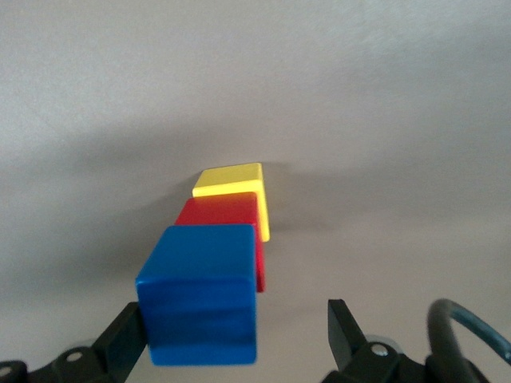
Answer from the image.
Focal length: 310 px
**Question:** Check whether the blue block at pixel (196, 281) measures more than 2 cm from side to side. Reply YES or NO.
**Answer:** YES

